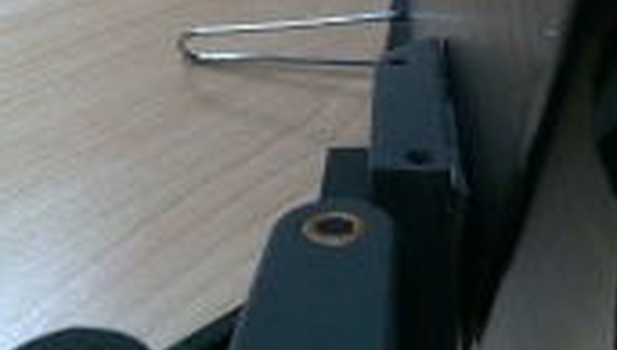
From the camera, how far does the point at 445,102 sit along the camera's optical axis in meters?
0.099

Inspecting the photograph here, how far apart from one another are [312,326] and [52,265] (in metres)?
0.166

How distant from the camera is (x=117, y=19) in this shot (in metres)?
0.259

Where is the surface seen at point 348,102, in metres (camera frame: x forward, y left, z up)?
(0.266, -0.014, 0.025)

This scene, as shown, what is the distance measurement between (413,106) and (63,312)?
0.144 m

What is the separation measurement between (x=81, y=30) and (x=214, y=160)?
61 mm

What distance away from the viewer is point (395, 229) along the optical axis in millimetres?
79

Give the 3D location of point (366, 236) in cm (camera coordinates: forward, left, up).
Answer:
(7.6, -0.6, -0.6)

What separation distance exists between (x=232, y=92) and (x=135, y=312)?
0.077 m

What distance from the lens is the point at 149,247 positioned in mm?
225

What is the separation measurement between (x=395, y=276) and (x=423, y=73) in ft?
0.138

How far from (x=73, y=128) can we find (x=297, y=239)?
0.574 ft

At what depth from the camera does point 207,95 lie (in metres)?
0.253

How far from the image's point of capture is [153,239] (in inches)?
8.92

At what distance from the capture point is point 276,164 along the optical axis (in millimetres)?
247

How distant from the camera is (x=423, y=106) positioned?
0.310 ft

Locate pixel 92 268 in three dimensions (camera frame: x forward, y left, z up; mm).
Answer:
(219, 56, -24)

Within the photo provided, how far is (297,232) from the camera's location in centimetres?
7.7
